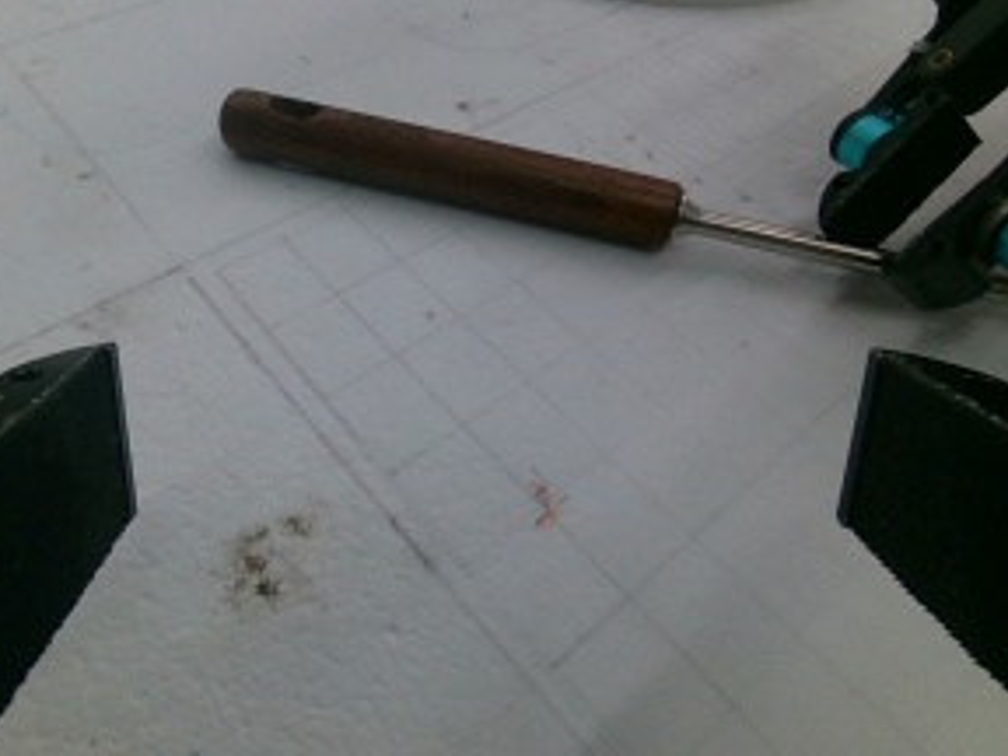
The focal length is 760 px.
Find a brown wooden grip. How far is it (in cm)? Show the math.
Pixel: (526, 187)
Endpoints: (223, 117), (677, 220)
Apparent size = √((677 - 223)² + (220 - 117)²) = 466 px
True size ≈ 12.5 cm
Distance from the camera = focal length · true size / apparent size = 760 · 12.5 / 466 = 20.4 cm
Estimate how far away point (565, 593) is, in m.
0.142
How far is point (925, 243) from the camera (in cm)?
17.5
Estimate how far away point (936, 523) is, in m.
0.080
